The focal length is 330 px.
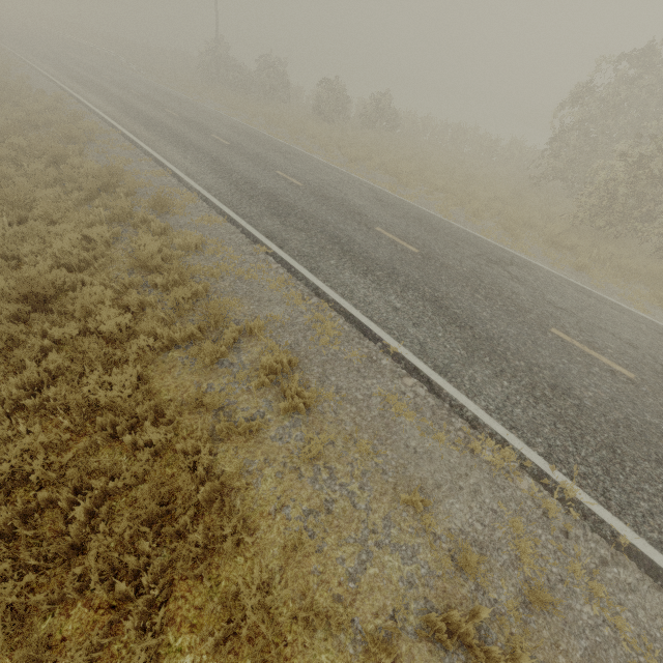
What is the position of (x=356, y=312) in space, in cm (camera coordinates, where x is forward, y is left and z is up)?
(745, -57, 43)

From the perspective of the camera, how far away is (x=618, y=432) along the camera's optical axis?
18.9 ft

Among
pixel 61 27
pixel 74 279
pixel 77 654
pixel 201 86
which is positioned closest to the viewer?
pixel 77 654

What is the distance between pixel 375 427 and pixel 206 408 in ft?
9.00

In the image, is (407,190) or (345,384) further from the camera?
(407,190)

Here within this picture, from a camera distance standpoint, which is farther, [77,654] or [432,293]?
[432,293]

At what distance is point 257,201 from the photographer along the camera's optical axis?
11273 mm

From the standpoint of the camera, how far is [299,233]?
9.89 meters

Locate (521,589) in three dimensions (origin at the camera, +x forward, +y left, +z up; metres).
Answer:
(3.98, -2.28, -3.11)

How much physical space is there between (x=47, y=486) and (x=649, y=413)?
9.76 meters

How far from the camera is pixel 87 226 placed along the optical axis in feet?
28.6

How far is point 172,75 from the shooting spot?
104 ft

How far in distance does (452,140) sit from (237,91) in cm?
1869

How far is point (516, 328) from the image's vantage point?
7.64m

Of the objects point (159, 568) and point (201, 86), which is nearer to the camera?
point (159, 568)

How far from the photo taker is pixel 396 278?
28.4 ft

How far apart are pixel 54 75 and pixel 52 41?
24.5m

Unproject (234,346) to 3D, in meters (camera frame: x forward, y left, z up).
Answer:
(6.34, 1.85, -0.29)

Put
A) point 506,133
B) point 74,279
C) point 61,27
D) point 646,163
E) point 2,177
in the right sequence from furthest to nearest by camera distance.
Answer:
point 61,27 → point 506,133 → point 646,163 → point 2,177 → point 74,279

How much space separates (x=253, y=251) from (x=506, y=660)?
29.3 feet

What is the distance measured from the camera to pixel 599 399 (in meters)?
6.27

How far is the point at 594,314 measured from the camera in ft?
28.6
